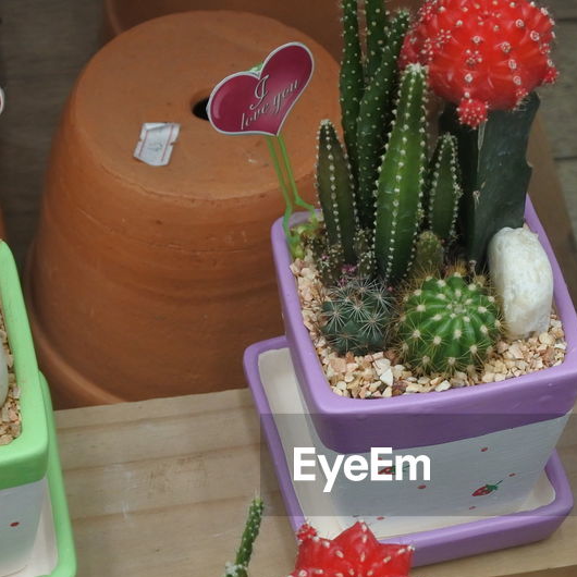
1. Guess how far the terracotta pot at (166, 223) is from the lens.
932 millimeters.
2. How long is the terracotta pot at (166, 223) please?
164 millimeters.
